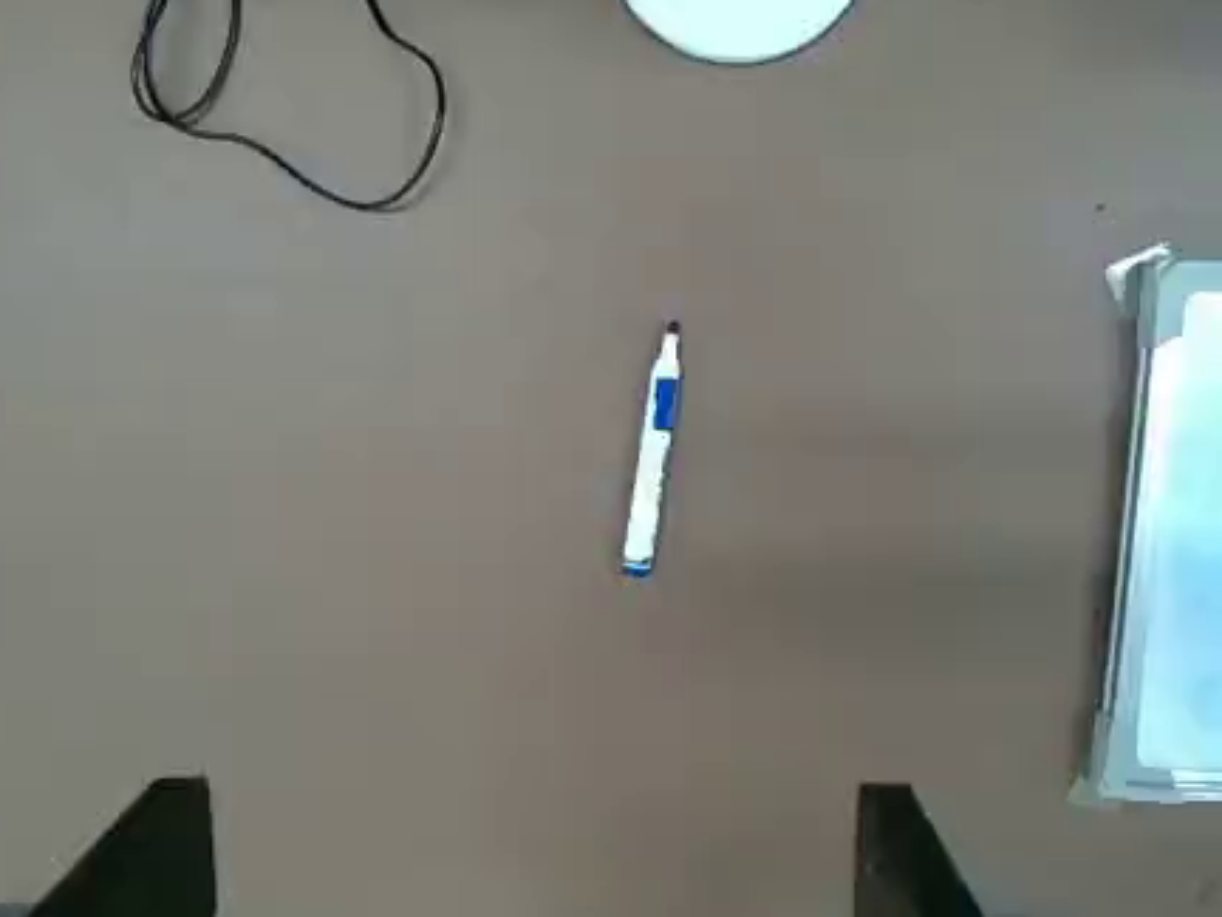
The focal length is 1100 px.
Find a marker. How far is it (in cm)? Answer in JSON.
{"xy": [652, 457], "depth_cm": 59.1}
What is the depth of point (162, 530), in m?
0.601
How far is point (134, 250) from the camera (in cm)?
58.6
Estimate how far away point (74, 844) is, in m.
0.619
